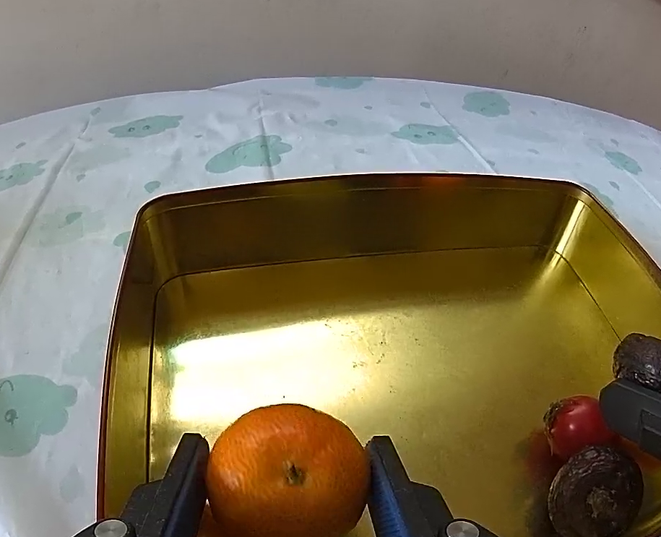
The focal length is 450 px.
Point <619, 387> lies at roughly 125 mm from the camera.
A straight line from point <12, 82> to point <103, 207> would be 414 mm long.
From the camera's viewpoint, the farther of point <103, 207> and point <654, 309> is point <103, 207>.
